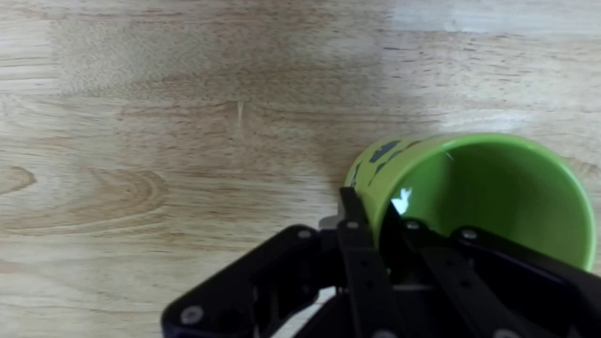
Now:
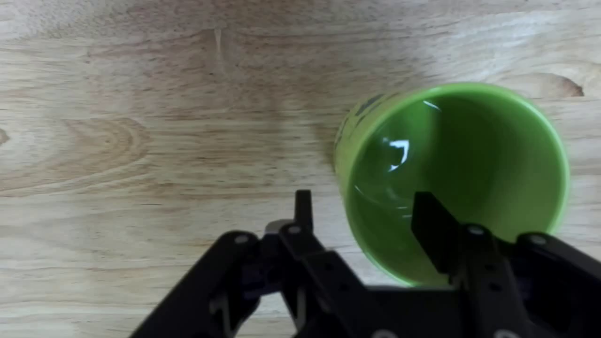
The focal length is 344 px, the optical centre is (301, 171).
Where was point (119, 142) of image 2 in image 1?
[138, 192]
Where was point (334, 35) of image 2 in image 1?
[341, 115]
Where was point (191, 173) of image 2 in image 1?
[202, 225]
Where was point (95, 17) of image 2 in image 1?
[132, 83]
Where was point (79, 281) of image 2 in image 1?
[80, 321]
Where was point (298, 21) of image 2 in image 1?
[312, 101]
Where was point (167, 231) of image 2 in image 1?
[173, 278]
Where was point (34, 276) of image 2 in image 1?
[37, 313]
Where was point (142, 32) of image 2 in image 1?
[173, 98]
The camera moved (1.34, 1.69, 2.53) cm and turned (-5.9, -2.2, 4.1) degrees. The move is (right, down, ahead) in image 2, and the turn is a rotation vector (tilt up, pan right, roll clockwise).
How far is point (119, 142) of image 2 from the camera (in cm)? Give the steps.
Same point in image 1: (138, 192)
Lens distortion: small
Corrected for the turn = (138, 192) rotated by (5.9, 2.2, -4.1) degrees = (155, 167)
Parallax in x = 155 - 119 = 36 px
Pixels from centre = 155 - 301 = -146 px
Depth = (focal length * move right - pixels from centre * move ahead) / parallax = (344 * 1.34 - (-146) * 2.53) / 36 = (460.96 - (-369.38)) / 36 = 830.34 / 36 = 23.1 cm
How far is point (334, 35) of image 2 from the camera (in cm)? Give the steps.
Same point in image 1: (341, 115)
Lens distortion: small
Corrected for the turn = (341, 115) rotated by (5.9, 2.2, -4.1) degrees = (350, 74)
Parallax in y = 74 - 35 = 39 px
Pixels from centre = 74 - 171 = -97 px
Depth = (focal length * move down - pixels from centre * move ahead) / parallax = (344 * 1.69 - (-97) * 2.53) / 39 = (581.36 - (-245.41)) / 39 = 826.77 / 39 = 21.2 cm
